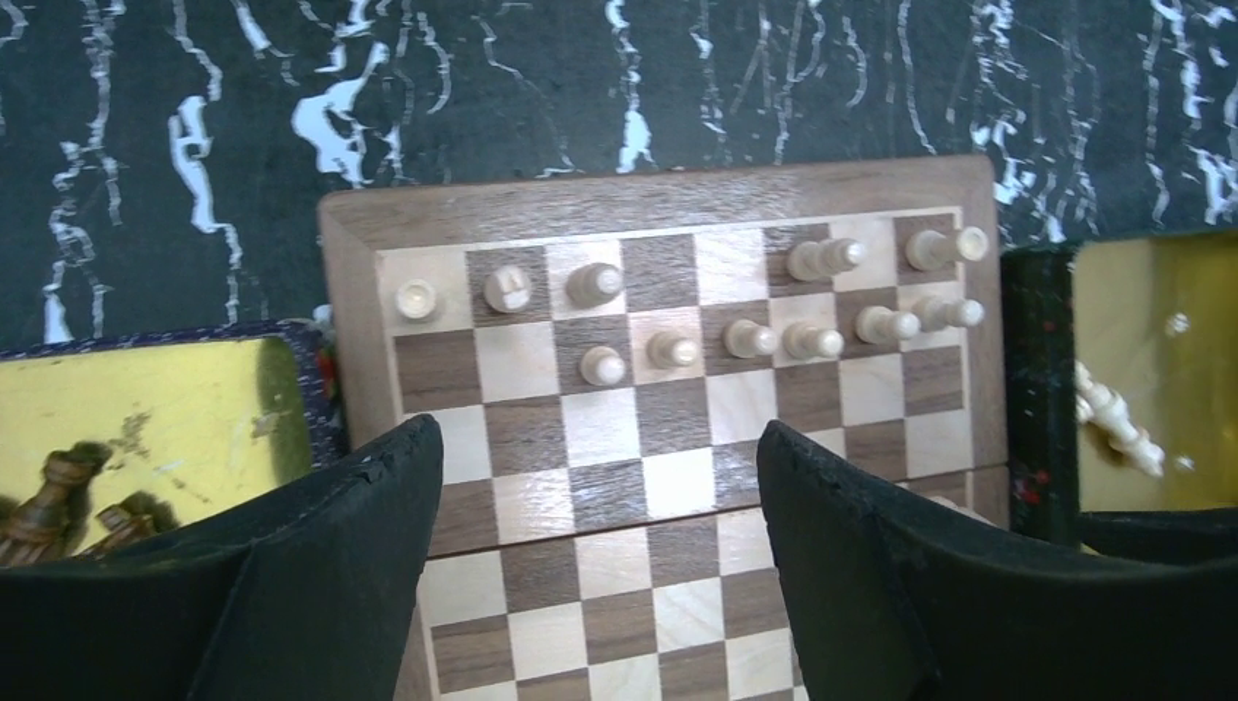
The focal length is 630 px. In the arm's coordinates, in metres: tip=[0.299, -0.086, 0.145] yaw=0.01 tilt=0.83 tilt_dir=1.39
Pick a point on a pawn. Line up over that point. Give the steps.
Pawn: pixel (883, 327)
Where the gripper would land: (549, 384)
Error right in the image ≈ 0.139 m
Error up in the image ≈ 0.022 m
Image right, in the arm's axes = (cos(yaw), sin(yaw)) = (cos(0.01), sin(0.01)) = (1.000, 0.010)
Image up, in the arm's axes = (-sin(yaw), cos(yaw)) = (-0.010, 1.000)
Move = error right · image right + error up · image up = 0.139 · (1.000, 0.010) + 0.022 · (-0.010, 1.000) = (0.139, 0.023) m
Target = tip + move = (0.299, -0.086) + (0.139, 0.023) = (0.438, -0.063) m
Distance to move = √(0.139² + 0.023²) = 0.141 m
Lined up to begin with (within 0.02 m)? 0.141 ≥ 0.02, so no
